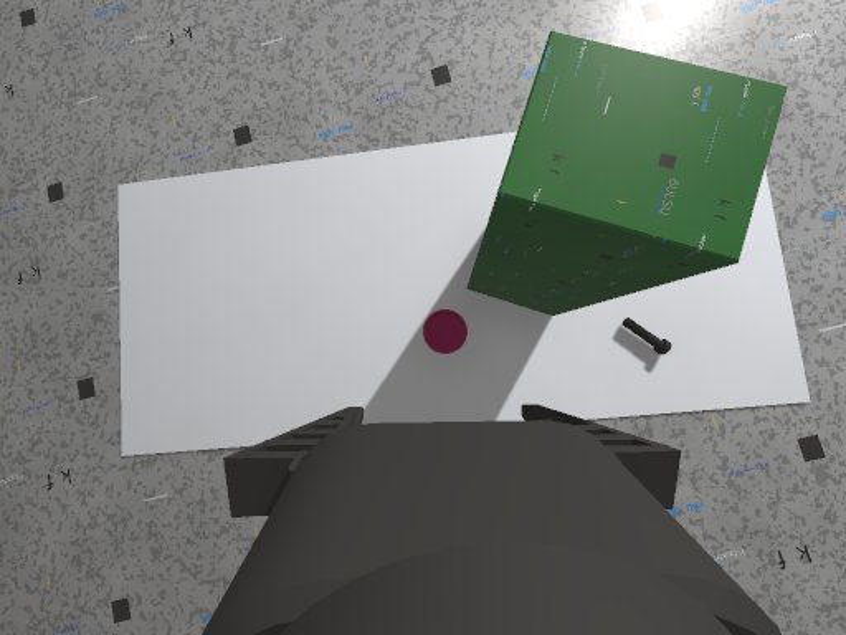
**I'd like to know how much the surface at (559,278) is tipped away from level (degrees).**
90

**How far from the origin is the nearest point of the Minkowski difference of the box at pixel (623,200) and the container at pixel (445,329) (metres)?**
0.025

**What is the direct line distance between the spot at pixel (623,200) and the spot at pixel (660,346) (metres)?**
0.217

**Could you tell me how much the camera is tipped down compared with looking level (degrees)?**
84

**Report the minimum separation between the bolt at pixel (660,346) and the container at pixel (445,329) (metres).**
0.128

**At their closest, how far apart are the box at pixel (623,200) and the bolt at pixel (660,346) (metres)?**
0.054

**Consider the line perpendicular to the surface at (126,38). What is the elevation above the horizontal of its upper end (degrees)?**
90

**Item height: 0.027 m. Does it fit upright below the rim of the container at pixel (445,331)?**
No

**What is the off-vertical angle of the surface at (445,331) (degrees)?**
90

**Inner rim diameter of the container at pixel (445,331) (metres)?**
0.033

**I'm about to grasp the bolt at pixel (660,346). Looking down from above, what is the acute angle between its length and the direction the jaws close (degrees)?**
38

